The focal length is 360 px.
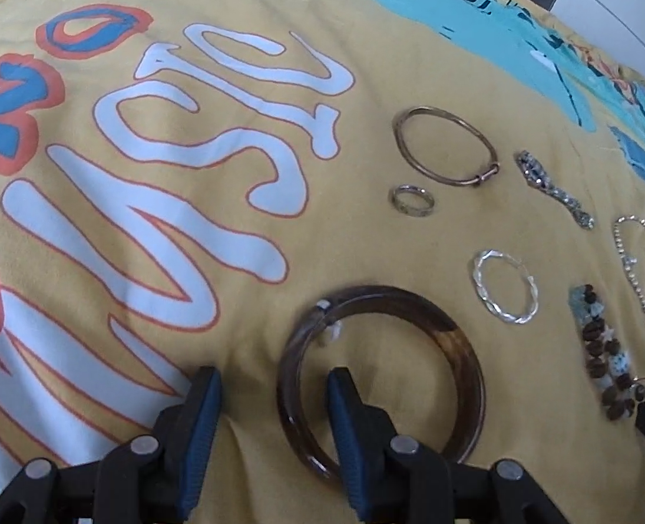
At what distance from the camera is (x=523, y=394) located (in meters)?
0.126

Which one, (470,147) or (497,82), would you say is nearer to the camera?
(470,147)

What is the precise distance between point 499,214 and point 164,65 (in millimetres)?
196

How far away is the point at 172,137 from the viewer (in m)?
0.136

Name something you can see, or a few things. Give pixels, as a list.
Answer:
- thin gold bangle (445, 148)
- beaded bracelet (602, 351)
- twisted silver hoop (505, 287)
- dark tortoiseshell bangle (456, 351)
- small ring (411, 200)

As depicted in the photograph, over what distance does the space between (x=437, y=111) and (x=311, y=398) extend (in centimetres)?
19.4

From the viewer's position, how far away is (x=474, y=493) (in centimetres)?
6.6

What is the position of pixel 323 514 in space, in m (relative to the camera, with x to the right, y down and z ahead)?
(0.002, 0.071, 0.085)

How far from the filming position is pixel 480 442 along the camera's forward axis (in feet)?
0.361

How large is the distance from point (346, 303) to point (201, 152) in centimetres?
8.3

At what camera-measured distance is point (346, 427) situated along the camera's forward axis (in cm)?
8.6

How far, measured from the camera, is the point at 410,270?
0.460 ft

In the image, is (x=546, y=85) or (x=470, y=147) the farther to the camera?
(x=546, y=85)

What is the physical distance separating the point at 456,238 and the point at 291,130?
9.1cm

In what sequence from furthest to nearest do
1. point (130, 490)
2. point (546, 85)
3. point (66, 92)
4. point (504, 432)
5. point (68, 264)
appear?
point (546, 85)
point (66, 92)
point (504, 432)
point (68, 264)
point (130, 490)

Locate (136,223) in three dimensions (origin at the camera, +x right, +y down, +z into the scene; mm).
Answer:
(-63, -14, 111)

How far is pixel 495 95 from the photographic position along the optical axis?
247 mm

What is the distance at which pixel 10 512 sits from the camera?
0.128 ft
